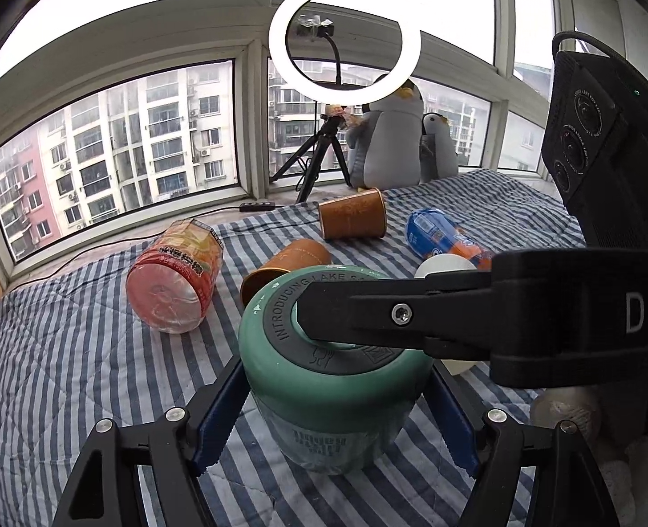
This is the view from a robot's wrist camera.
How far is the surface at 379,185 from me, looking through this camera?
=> 22.9 in
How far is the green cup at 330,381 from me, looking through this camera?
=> 3.1 in
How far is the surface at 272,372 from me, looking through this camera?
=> 3.3 in
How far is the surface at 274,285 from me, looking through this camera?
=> 4.5 in
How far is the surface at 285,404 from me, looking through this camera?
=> 3.1 in
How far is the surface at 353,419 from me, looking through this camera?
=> 3.0 in
